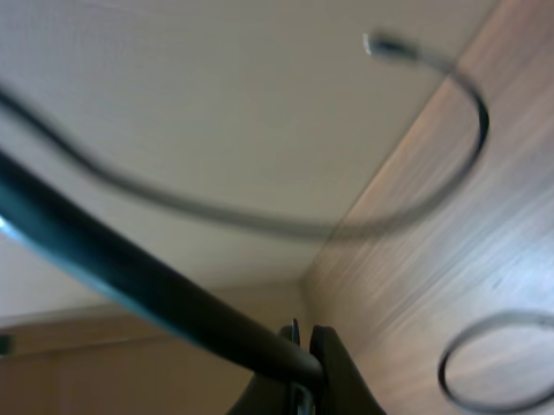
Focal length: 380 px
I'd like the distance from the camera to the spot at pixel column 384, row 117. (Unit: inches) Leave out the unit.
23.6
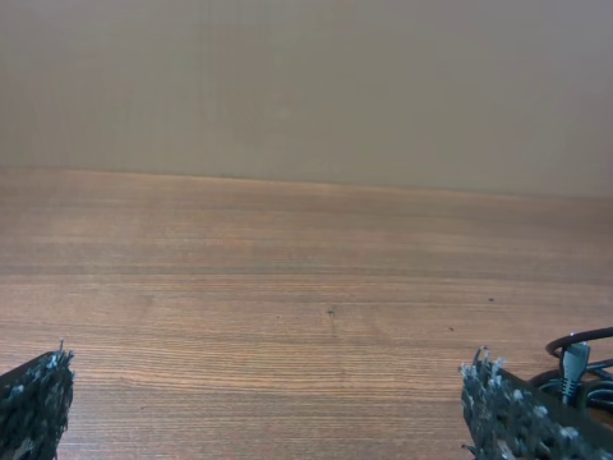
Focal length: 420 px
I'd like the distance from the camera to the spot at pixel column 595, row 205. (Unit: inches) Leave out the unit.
26.3
